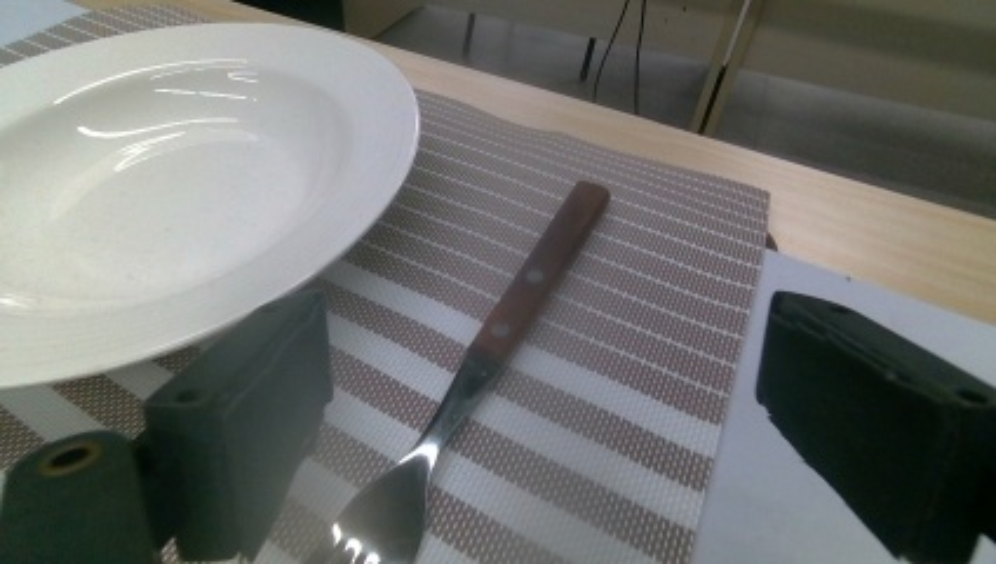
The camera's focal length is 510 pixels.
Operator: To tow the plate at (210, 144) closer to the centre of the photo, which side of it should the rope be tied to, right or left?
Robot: right
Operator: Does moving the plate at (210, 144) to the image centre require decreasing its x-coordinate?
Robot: no
